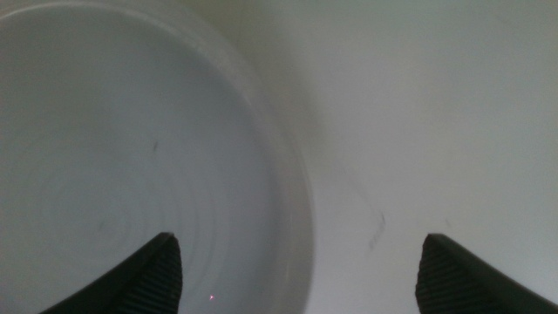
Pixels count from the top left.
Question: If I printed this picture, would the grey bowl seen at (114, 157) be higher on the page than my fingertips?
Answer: Yes

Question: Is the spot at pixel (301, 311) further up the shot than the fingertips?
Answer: No

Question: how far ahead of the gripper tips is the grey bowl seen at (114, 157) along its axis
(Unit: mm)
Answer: Around 48 mm

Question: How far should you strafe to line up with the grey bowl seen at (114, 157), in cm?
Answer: Left 7.2 cm

